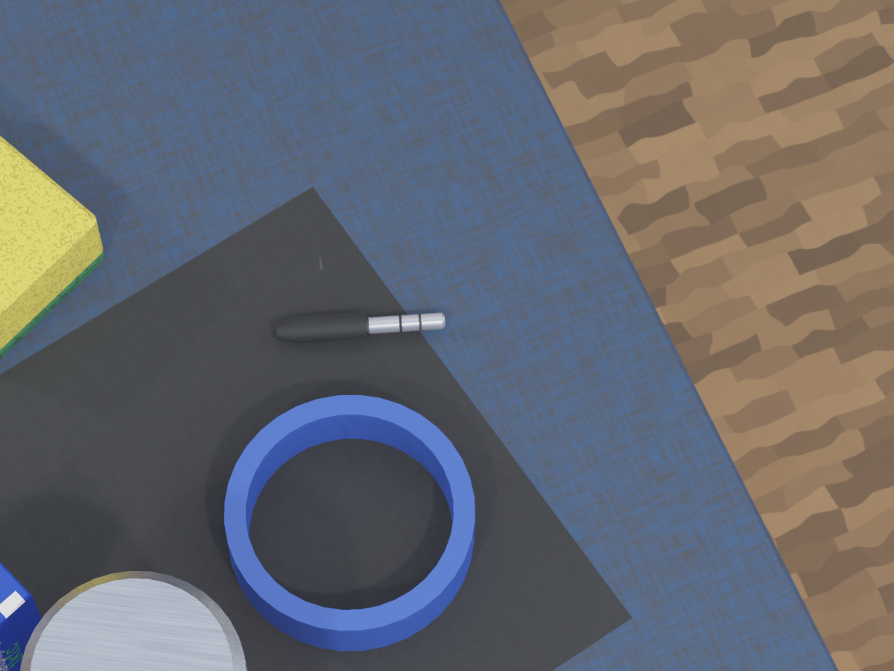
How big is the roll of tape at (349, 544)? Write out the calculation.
Physical span ~ 9.4 cm
Edges: (349, 395), (349, 650)
Span in pixels = 650 - 395 = 255 px
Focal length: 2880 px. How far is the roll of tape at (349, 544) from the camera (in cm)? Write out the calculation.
Distance from the camera = focal length * physical span / span in pixels = 2880 * 9.4 / 255 = 106.2 cm
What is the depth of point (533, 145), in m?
1.141
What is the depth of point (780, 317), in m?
1.887
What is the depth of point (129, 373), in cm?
110.0
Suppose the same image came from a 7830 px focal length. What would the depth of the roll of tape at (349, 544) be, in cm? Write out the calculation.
Distance from the camera = focal length * physical span / span in pixels = 7830 * 9.4 / 255 = 288.6 cm
